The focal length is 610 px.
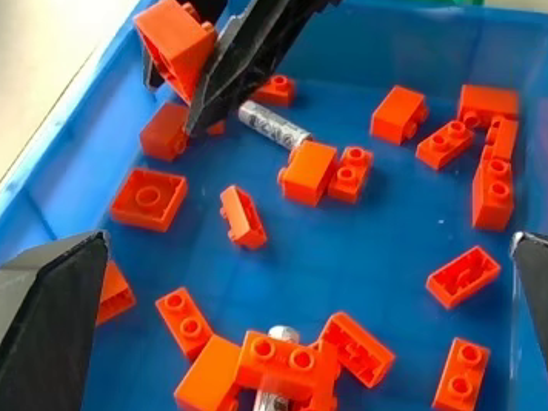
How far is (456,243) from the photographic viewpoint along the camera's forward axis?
28.5 centimetres

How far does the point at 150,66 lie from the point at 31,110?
124 mm

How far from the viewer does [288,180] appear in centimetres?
29.6

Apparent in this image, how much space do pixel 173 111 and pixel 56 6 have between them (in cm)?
18.6

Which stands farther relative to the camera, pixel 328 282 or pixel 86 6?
pixel 86 6

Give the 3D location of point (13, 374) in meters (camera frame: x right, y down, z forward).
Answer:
(-0.028, 0.018, 0.064)

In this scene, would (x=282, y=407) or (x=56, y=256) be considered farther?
(x=282, y=407)

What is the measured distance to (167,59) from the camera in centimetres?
24.1

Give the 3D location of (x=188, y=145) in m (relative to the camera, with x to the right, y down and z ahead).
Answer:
(-0.047, -0.032, 0.332)

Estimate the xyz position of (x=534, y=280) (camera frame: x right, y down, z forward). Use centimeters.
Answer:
(4.0, 1.2, 9.2)

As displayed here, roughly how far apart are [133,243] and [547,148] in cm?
19.4

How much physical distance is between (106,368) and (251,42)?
0.483ft

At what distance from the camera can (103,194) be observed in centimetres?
30.2

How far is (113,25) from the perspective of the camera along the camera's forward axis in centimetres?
42.7

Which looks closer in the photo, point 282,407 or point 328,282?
point 282,407

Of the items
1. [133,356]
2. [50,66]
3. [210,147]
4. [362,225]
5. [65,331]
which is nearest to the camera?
[65,331]

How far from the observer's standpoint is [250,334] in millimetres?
224

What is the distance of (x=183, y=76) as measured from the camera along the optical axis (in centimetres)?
24.8

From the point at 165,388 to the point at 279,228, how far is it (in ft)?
0.306

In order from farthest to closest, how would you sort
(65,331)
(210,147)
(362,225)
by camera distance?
(210,147) > (362,225) > (65,331)

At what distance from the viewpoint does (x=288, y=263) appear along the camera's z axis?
28.1 centimetres

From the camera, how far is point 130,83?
0.317 metres

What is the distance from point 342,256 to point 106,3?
283 millimetres
